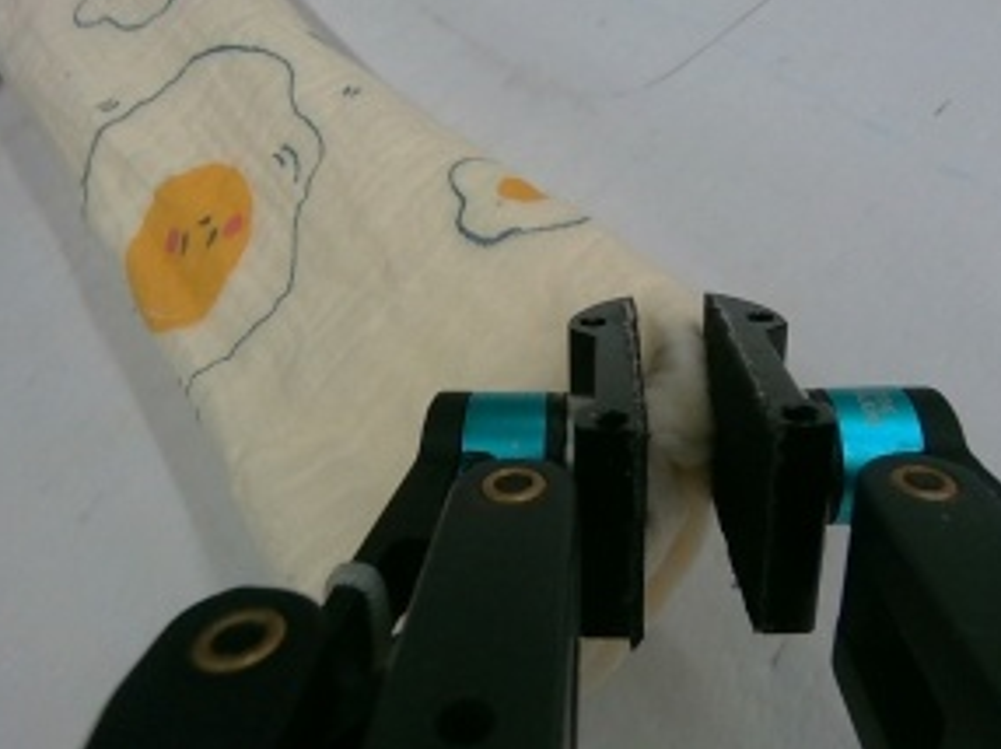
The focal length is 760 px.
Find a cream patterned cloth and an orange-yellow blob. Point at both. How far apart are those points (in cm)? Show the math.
Cream patterned cloth: at (362, 274), depth ≈ 14.6 cm
Orange-yellow blob: at (187, 246), depth ≈ 17.5 cm
Gap across the image ≈ 5.0 cm
Depth gap = 17.5 − 14.6 = 2.9 cm
Straight-line distance = √(gap across the image² + depth gap²) = √(5.0² + 2.9²) = 5.8 cm
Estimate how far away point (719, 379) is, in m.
0.096
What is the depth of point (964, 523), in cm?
6.2
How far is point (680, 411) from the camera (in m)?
0.099
